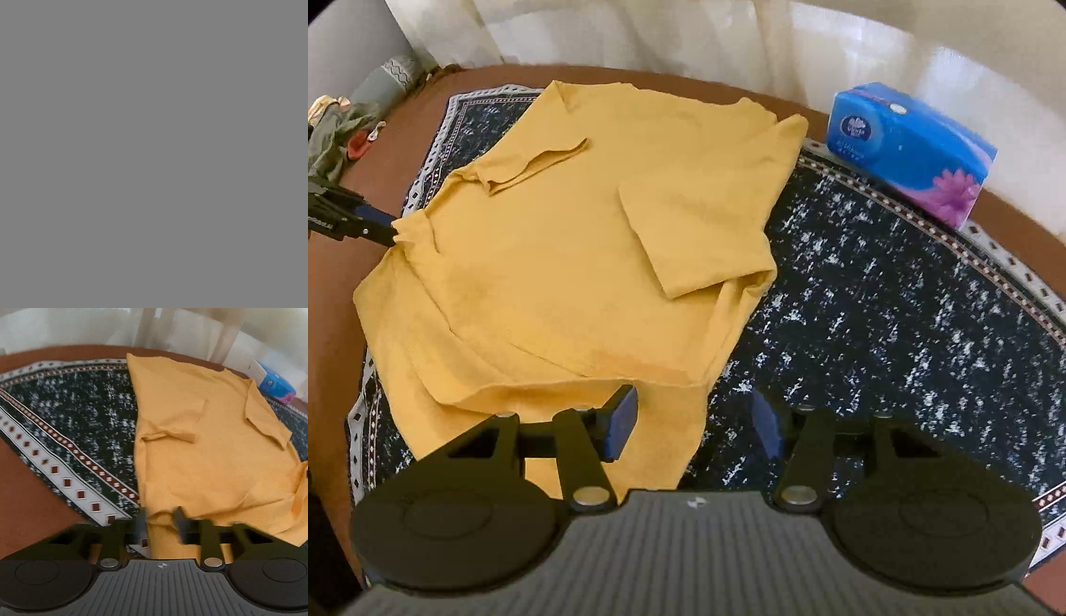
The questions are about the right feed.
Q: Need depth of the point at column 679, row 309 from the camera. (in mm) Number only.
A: 203
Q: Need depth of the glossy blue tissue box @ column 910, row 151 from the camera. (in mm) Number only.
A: 191
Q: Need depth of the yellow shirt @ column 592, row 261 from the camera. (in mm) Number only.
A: 222
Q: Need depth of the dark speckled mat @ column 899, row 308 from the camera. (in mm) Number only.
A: 188
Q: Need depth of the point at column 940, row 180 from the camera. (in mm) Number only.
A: 187
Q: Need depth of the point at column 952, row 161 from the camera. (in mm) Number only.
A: 171
